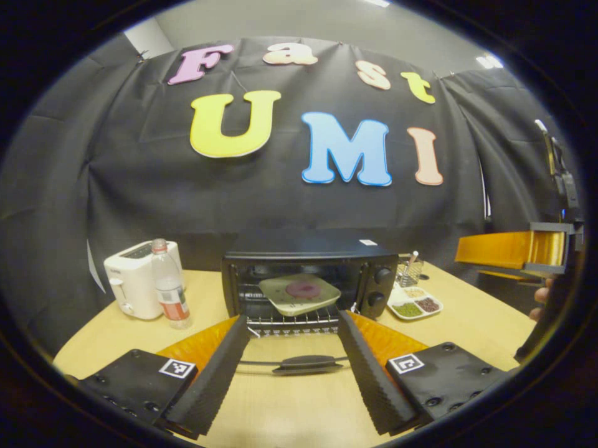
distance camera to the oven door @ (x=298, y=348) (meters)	0.33
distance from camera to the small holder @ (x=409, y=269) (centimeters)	56
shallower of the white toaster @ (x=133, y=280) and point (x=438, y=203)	white toaster @ (x=133, y=280)
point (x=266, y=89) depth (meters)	0.63
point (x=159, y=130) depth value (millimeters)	567
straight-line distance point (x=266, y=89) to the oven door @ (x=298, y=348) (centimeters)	96
